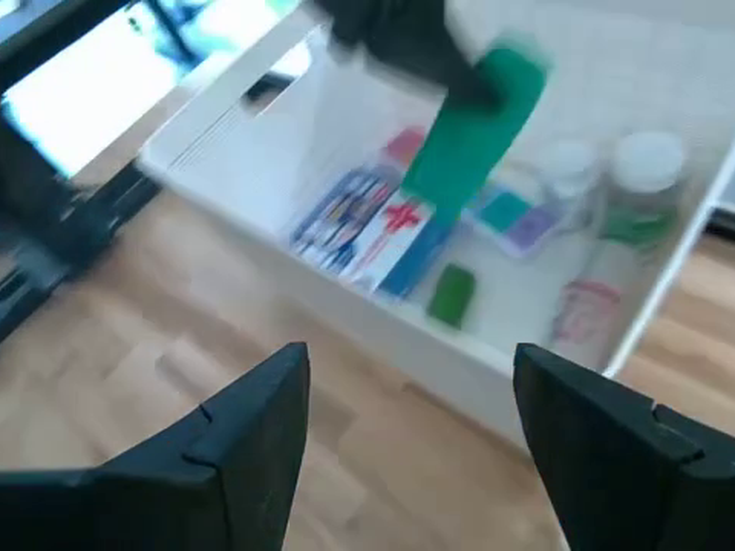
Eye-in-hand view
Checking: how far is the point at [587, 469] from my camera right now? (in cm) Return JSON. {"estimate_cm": 7.7}
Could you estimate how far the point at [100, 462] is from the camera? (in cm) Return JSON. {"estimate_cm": 50.1}
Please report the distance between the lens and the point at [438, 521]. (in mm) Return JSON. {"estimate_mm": 387}
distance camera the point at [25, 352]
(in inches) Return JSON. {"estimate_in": 24.4}
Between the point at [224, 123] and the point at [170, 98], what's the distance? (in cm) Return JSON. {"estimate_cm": 48.1}
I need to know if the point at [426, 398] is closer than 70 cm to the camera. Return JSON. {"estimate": true}
